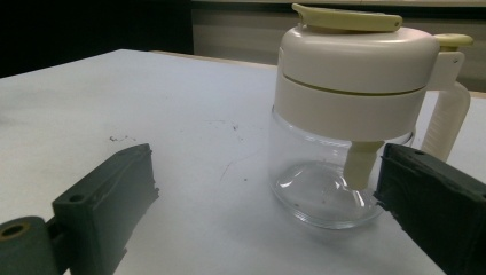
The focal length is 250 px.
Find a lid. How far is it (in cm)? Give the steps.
Location: (349, 52)
Edge pixels: (281, 43), (435, 61)
Size in pixels = √((435 − 281)² + (61 − 43)²) = 155 px
Real size ≈ 7.2 cm
Depth = focal length × real size / size in pixels = 250 × 7.2 / 155 = 11.6 cm
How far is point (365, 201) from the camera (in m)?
0.15
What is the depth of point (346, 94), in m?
0.11
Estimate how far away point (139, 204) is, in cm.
7.7
